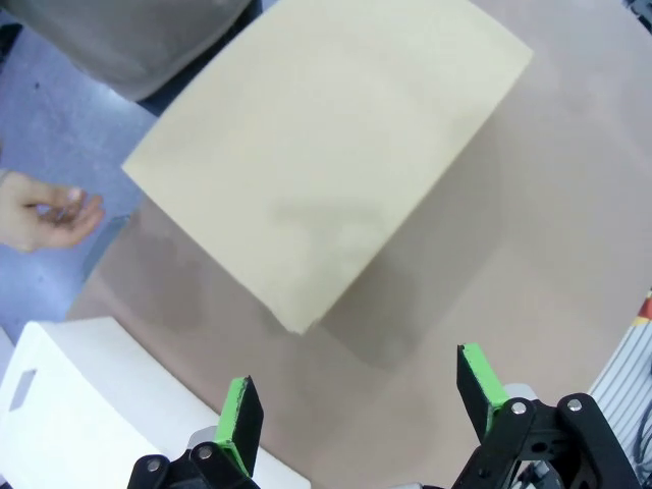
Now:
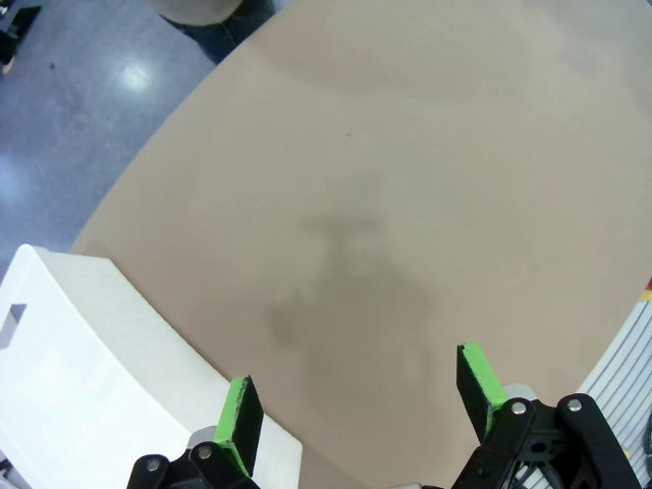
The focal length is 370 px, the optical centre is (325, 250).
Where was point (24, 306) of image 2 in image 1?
[34, 371]
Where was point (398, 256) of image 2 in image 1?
[395, 308]
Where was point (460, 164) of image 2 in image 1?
[454, 214]
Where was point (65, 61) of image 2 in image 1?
[50, 81]
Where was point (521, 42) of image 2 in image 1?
[515, 78]
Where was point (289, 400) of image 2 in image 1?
[295, 444]
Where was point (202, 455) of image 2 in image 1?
on the gripper
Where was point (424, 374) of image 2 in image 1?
[421, 415]
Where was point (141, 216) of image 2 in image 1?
[139, 273]
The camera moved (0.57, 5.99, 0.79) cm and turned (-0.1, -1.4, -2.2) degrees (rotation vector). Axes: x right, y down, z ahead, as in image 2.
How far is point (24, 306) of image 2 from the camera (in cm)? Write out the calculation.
Match in image 1: (34, 371)
Lens distortion: too large to triangulate
Depth ≈ 30.8 cm
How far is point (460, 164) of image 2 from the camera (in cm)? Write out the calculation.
Match in image 1: (454, 214)
Lens distortion: too large to triangulate
Depth ≈ 38.3 cm
